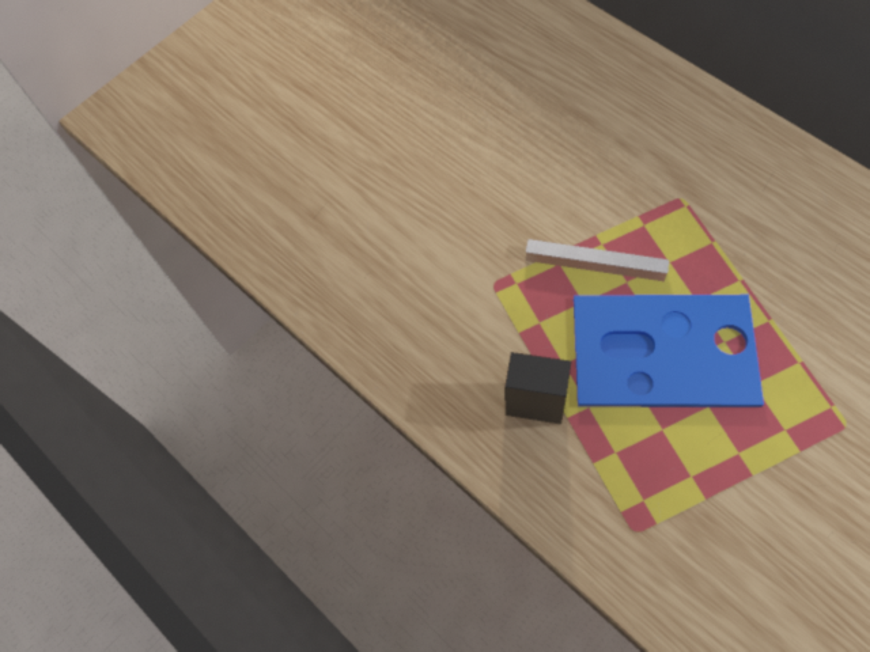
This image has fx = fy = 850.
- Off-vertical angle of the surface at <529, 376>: 90 deg
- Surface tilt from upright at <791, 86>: 0 deg
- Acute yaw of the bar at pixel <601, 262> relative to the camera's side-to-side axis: 12 deg
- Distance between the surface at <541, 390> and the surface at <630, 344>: 16.4 centimetres
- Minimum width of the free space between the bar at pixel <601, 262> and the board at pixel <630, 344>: 2.2 centimetres
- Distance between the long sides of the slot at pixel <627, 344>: 3.3 centimetres
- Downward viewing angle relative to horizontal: 65 deg
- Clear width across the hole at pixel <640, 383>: 2.8 centimetres
